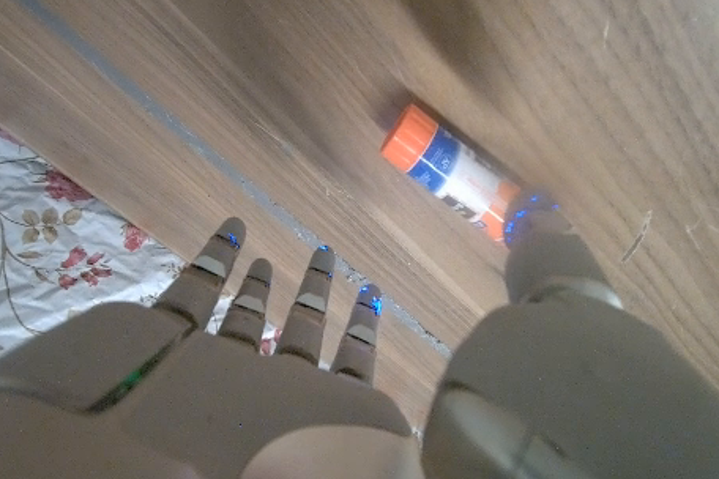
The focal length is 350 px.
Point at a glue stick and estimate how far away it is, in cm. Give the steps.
Position in the image: (424, 152)
Opposite edges: (395, 128), (506, 211)
Size in pixels = √((506 − 395)² + (211 − 128)²) = 139 px
True size ≈ 6.7 cm
Depth = focal length × true size ÷ size in pixels = 350 × 6.7 ÷ 139 = 16.9 cm
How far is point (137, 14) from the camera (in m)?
0.208
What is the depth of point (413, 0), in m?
0.144
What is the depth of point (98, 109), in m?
0.298
